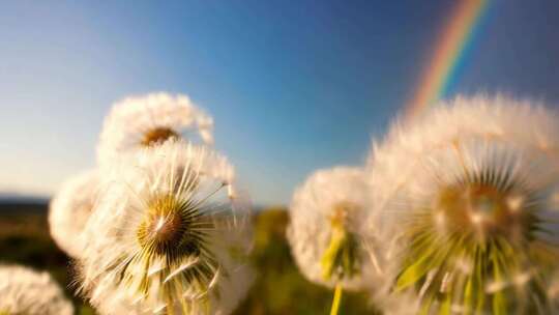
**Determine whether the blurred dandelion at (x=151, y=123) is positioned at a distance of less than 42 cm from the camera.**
Yes

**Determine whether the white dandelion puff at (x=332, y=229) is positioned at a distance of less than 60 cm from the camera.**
Yes

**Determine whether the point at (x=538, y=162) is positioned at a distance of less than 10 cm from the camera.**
No

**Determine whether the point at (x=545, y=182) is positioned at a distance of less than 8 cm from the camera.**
No

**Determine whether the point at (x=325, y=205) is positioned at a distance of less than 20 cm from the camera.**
No

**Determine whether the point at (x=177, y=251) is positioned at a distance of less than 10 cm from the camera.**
No

